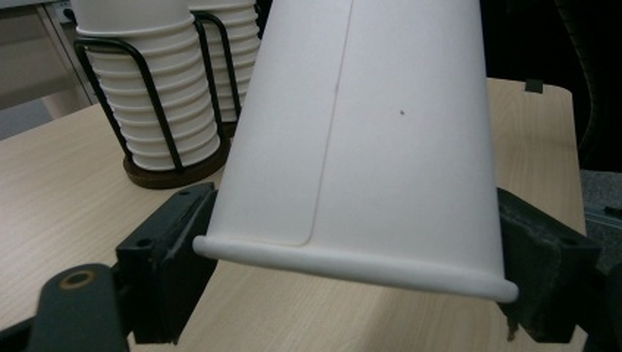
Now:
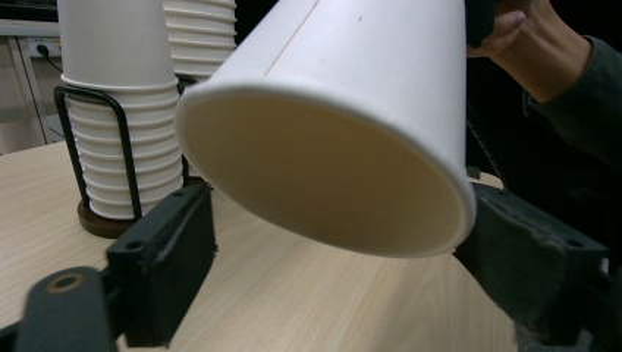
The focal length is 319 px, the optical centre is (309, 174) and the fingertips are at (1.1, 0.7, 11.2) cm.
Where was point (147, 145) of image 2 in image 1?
[174, 92]
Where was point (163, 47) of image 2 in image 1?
out of view
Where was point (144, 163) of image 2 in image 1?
[175, 111]
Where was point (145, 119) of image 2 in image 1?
[167, 64]
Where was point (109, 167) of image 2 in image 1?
[142, 120]
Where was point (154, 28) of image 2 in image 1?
out of view
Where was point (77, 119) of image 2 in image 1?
[101, 73]
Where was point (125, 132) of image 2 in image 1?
[149, 81]
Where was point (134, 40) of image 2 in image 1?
out of view
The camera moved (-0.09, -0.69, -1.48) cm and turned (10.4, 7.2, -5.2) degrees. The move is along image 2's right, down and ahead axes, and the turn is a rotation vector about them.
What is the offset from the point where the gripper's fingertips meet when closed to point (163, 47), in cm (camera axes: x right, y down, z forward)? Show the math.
Same point in image 1: out of view, so can't triangulate
Depth by eye ~ 24.4 cm
Right of the camera ~ -11.3 cm
Down from the camera ~ -9.8 cm
Offset = (right, down, depth) - fingertips = (-11.3, -9.8, 24.4) - (1.1, 0.7, 11.2) = (-12.4, -10.5, 13.2) cm
Between the fingers? no
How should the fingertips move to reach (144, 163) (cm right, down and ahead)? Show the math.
Same point in image 1: (175, 111)
Lens distortion: small
Without the rotation = (175, 111) rotated by (-10.4, -7.2, 5.2) degrees = (133, 154)
Disparity in x = 133 - 144 = -11 px
Pixels from centre = 133 - 309 = -176 px
Depth = (focal length * move right - pixels from centre * move ahead) / disparity = (319 * (-0.09) - (-176) * (-1.48)) / (-11) = (-28.71 - 260.48) / (-11) = -289.19 / (-11) = 26.3 cm
Right of the camera = (x - centre x) * depth / focal length = (144 - 309) * 26.3 / 319 = -13.6 cm
Down from the camera = (y - centre y) * depth / focal length = (163 - 174) * 26.3 / 319 = -0.9 cm
Offset = (right, down, depth) - fingertips = (-13.6, -0.9, 26.3) - (1.1, 0.7, 11.2) = (-14.7, -1.6, 15.1) cm
Between the fingers? no
